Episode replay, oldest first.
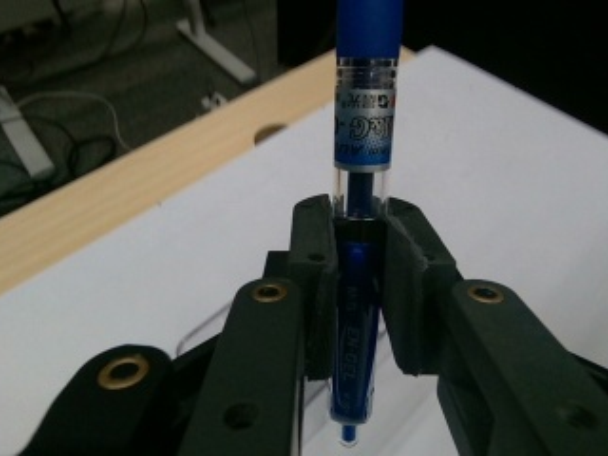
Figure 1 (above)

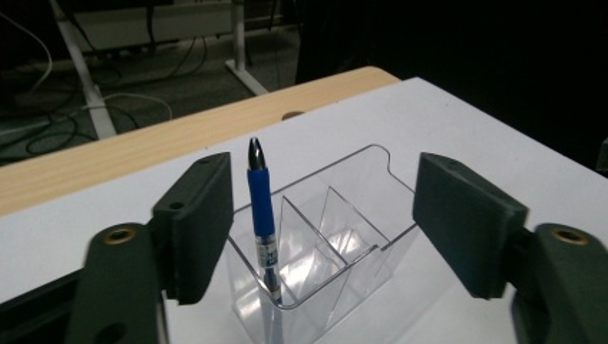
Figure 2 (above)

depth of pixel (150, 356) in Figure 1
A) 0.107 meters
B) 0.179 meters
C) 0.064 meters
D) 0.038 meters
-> C
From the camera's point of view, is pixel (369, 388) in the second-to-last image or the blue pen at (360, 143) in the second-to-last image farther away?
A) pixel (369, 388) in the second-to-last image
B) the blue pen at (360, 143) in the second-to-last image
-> A
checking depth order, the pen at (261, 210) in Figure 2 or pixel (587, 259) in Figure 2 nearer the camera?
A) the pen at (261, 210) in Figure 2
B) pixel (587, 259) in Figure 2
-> B
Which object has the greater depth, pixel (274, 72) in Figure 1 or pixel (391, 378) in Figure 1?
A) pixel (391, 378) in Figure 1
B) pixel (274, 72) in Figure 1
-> B
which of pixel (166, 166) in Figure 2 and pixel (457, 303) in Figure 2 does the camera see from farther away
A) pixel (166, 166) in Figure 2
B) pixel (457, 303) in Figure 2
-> A
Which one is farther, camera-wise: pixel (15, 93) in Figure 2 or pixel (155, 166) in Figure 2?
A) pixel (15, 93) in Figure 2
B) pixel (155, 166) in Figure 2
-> A
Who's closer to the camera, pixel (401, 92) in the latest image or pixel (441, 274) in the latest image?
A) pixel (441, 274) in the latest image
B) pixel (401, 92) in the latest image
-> A
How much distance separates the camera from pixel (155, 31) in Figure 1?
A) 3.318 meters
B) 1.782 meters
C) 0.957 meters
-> B
